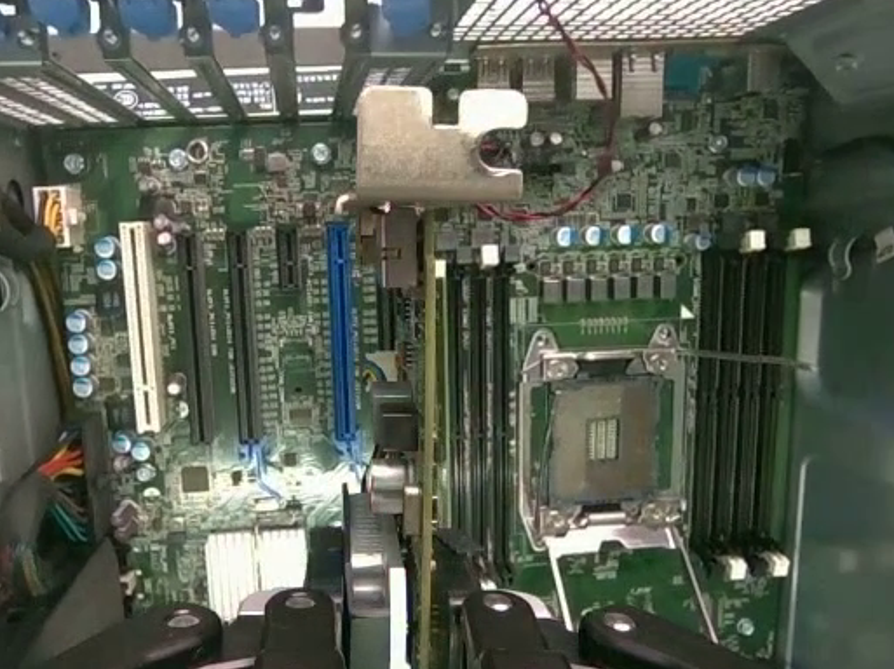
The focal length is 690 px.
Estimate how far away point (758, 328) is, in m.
0.30
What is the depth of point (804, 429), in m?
0.31
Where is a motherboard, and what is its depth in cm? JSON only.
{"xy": [612, 324], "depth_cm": 30.1}
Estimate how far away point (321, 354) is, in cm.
29.5
